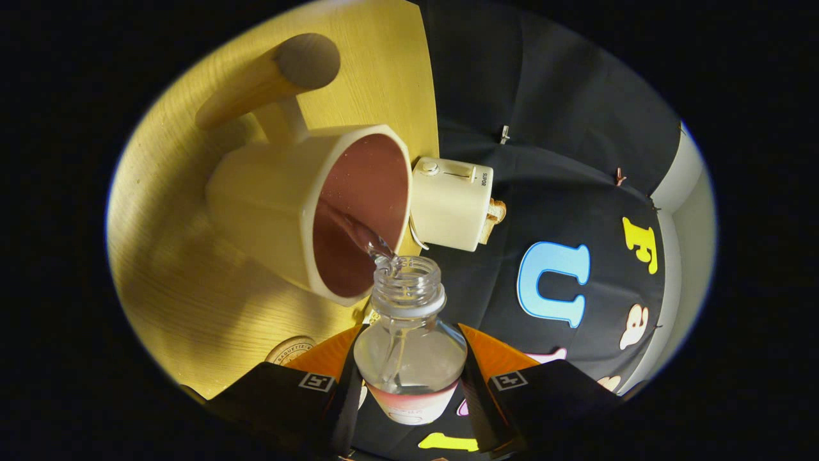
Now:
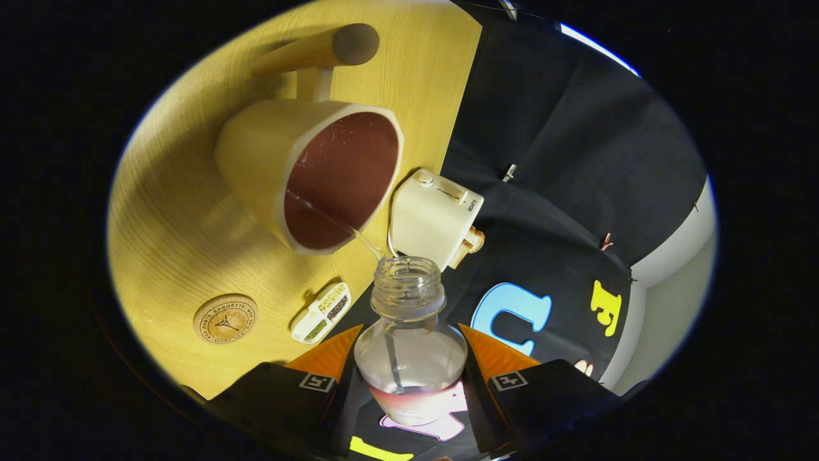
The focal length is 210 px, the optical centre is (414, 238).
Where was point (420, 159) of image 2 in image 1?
[417, 149]
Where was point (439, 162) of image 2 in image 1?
[436, 146]
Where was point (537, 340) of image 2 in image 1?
[587, 293]
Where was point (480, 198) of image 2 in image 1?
[489, 170]
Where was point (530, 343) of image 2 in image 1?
[580, 298]
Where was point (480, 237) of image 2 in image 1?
[501, 206]
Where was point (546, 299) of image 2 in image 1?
[583, 249]
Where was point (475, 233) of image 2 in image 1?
[495, 204]
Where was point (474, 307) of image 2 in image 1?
[515, 274]
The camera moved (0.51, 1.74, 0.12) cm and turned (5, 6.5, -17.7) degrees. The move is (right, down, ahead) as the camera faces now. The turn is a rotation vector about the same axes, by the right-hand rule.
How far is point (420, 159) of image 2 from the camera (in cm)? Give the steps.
Match in image 1: (417, 149)
Lens distortion: too large to triangulate
Depth ≈ 43.2 cm
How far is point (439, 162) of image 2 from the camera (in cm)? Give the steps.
Match in image 1: (436, 146)
Lens distortion: too large to triangulate
Depth ≈ 55.7 cm
